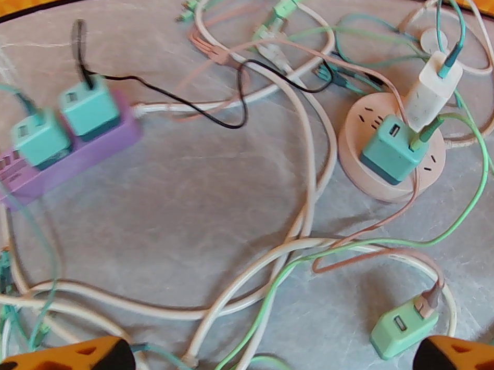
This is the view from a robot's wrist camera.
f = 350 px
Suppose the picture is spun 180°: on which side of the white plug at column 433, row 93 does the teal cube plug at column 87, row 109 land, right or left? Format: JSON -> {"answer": "right"}
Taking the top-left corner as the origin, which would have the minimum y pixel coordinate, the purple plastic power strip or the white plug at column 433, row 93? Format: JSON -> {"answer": "the white plug"}
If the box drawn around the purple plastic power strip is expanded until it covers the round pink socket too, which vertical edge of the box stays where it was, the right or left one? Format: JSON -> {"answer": "left"}
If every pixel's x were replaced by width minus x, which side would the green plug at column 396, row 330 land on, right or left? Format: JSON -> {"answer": "left"}
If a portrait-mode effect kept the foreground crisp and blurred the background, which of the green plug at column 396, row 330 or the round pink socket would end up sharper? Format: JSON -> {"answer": "the green plug"}
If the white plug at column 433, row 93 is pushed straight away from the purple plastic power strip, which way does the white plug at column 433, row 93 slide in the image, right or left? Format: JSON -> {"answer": "right"}
